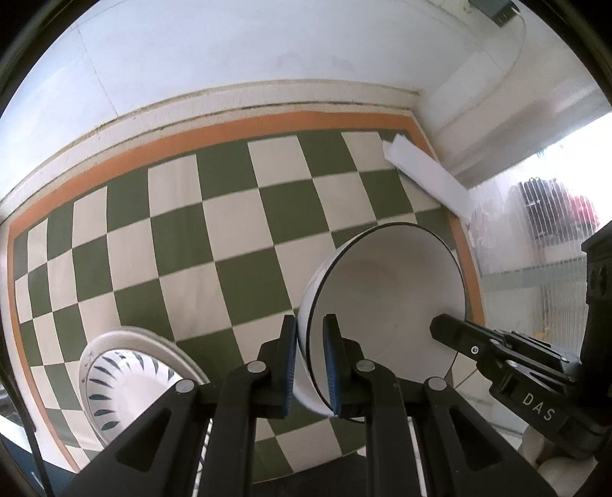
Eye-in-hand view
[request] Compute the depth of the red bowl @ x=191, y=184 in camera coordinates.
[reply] can't see any red bowl
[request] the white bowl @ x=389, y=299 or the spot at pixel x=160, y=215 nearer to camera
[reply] the white bowl @ x=389, y=299
